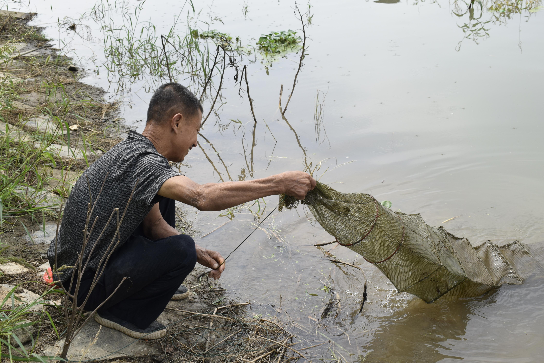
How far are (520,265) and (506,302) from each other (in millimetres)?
297

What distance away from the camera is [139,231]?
2502mm

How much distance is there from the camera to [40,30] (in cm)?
972

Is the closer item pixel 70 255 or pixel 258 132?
pixel 70 255

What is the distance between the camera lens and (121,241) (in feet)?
7.56

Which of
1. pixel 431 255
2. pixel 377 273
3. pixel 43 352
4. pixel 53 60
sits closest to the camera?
pixel 43 352

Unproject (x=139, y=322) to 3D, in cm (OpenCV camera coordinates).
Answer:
(-72, 77, 243)

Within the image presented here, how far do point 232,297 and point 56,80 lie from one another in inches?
205

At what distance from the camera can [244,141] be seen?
5326mm

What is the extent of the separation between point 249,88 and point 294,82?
98 centimetres

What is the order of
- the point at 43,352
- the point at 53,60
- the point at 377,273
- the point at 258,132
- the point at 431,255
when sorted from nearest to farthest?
the point at 43,352 < the point at 431,255 < the point at 377,273 < the point at 258,132 < the point at 53,60

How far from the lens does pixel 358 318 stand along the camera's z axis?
287 cm

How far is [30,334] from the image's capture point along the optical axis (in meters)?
2.20

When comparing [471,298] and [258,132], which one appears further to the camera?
[258,132]

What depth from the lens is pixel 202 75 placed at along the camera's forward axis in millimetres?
6902

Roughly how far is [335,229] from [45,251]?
6.51 ft

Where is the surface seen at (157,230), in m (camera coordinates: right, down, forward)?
(-0.66, 0.28, 2.58)

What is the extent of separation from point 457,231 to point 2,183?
3685 mm

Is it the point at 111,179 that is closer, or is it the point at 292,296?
the point at 111,179

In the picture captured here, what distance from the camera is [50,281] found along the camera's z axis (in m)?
2.46

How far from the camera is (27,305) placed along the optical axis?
2.18 m

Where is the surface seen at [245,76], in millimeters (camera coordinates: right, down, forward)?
(-347, -1369, 5826)

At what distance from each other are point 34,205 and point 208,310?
1.63 m
